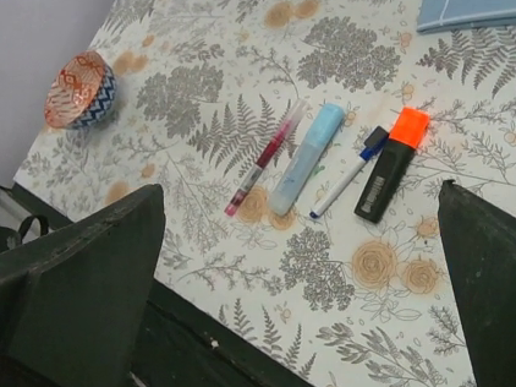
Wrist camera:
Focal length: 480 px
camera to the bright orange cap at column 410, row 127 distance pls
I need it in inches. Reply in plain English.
The bright orange cap at column 410, row 127 lies at roughly 16.5 in from the camera.
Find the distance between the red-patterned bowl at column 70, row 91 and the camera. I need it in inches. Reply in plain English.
The distance between the lens and the red-patterned bowl at column 70, row 91 is 27.3 in.
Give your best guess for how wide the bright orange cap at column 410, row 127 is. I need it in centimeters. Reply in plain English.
Side to side, the width of the bright orange cap at column 410, row 127 is about 2.5 cm.
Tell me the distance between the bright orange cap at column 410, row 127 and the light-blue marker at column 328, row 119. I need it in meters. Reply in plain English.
A straight line from the bright orange cap at column 410, row 127 to the light-blue marker at column 328, row 119 would be 0.083 m long.
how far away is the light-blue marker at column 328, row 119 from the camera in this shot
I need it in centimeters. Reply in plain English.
The estimated depth of the light-blue marker at column 328, row 119 from the camera is 46.3 cm.
